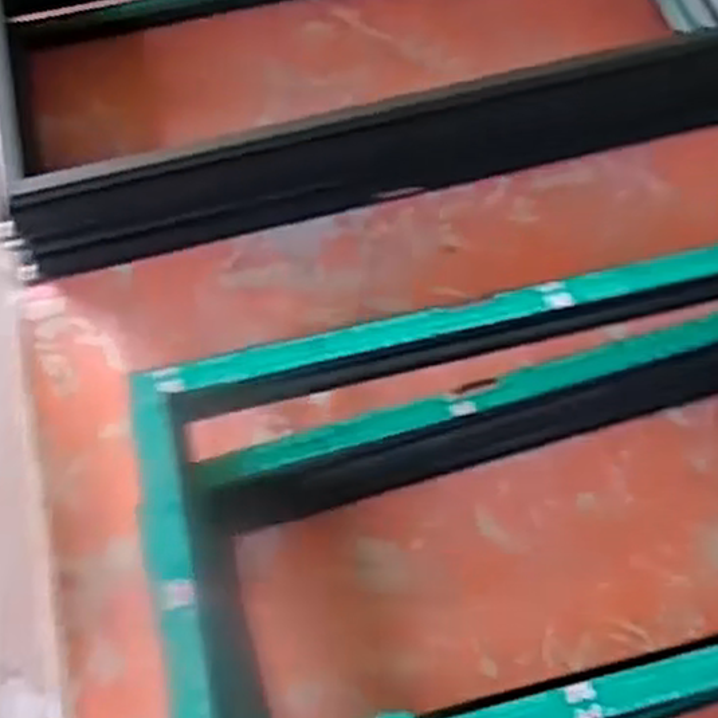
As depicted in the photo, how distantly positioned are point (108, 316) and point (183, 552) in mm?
516

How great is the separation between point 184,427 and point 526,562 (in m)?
0.529

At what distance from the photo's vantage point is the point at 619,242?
169.0cm

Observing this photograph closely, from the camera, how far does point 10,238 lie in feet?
5.241

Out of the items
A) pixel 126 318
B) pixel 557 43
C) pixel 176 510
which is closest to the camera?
pixel 176 510

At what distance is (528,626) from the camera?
1.428 meters

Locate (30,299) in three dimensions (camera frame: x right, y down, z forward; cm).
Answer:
(-52.6, -9.5, 164.2)

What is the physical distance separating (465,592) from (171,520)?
42.7 cm

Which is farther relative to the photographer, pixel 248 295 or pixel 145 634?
pixel 248 295

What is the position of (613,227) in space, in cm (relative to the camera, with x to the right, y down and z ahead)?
(43.3, -22.3, 170.6)

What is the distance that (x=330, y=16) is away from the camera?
185.7 centimetres

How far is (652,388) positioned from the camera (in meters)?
1.527

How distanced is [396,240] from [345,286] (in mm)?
122

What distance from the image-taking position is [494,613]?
4.710 feet

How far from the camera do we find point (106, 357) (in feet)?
5.407

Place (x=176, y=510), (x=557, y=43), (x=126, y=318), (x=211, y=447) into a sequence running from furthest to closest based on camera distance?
(x=557, y=43) > (x=126, y=318) > (x=211, y=447) > (x=176, y=510)

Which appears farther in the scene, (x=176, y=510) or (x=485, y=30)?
(x=485, y=30)

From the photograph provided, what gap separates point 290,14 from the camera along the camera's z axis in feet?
6.054

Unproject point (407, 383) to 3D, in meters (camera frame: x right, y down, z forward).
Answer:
(0.076, 0.038, 1.594)

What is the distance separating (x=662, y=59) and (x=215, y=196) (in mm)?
807

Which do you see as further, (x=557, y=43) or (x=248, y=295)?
(x=557, y=43)

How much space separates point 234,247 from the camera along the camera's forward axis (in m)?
1.741

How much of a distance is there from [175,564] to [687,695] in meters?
0.653
